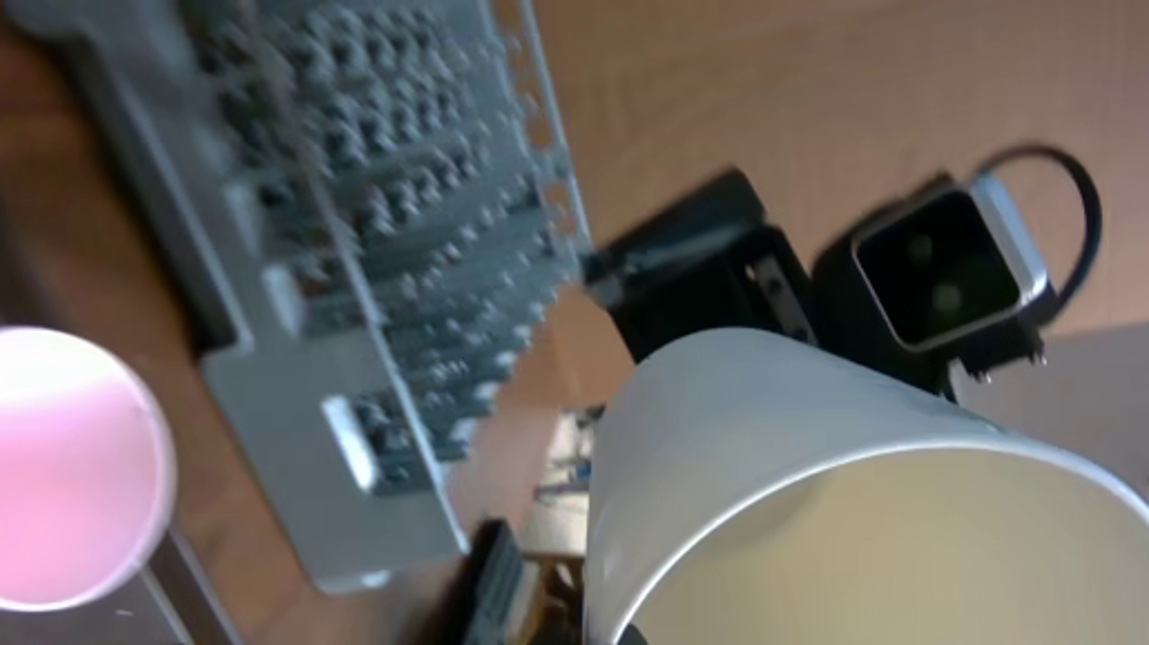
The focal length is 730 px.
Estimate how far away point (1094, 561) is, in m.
0.10
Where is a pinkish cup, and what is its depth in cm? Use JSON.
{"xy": [18, 449], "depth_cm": 22.3}
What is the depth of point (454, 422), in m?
0.51
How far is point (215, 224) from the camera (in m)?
0.33
